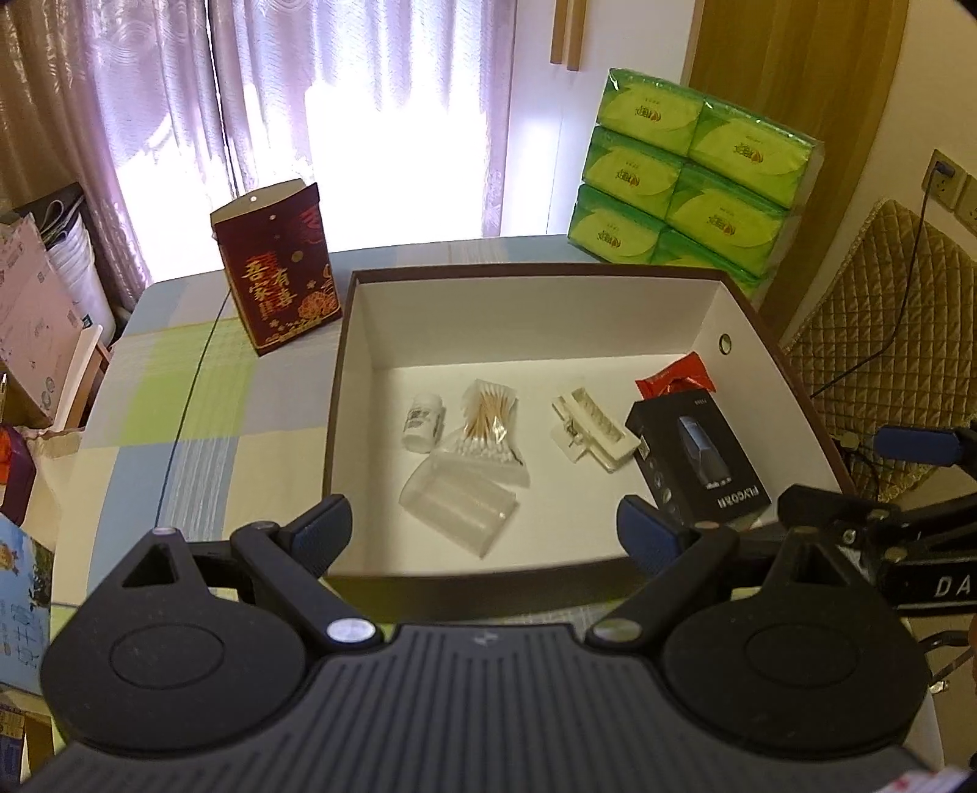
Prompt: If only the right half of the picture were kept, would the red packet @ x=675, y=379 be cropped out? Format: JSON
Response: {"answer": "no"}

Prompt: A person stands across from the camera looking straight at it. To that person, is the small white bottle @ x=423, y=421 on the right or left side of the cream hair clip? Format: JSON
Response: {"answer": "right"}

